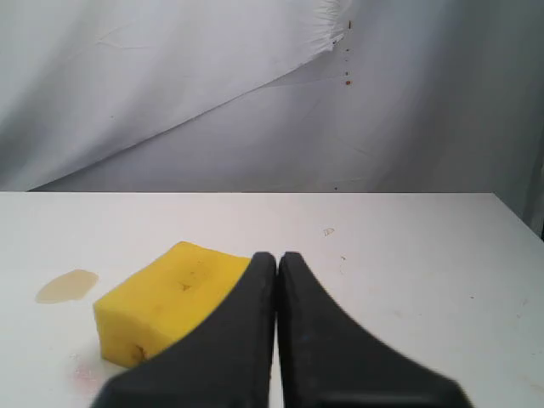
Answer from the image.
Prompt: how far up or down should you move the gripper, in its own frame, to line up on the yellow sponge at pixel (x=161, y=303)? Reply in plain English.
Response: The up/down move of the end effector in its own frame that lines it up with the yellow sponge at pixel (x=161, y=303) is 14.3 centimetres down.

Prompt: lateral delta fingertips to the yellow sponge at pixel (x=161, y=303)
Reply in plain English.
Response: The left/right gap between the gripper fingers and the yellow sponge at pixel (x=161, y=303) measures 9.2 centimetres left.

